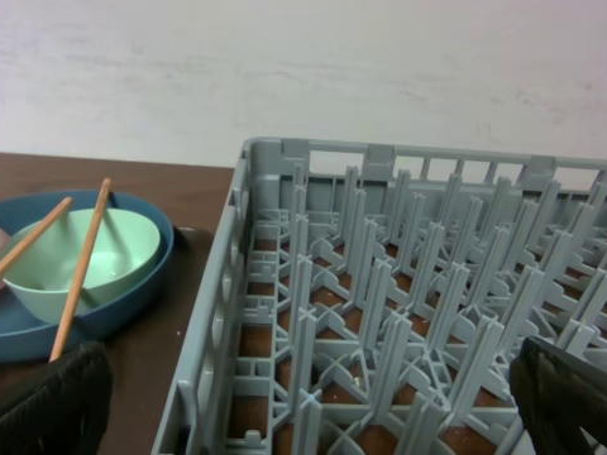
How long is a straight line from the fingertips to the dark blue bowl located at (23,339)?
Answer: 9.5 inches
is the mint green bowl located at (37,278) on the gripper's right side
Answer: No
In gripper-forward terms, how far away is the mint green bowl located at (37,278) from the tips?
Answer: 8.6 inches
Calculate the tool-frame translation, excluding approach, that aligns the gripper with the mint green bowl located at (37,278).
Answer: Left 8.8 inches and down 4.3 inches
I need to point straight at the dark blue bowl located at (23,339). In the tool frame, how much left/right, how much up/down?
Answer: Left 7.0 inches and down 3.9 inches
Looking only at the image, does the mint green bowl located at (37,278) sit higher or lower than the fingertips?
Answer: Higher
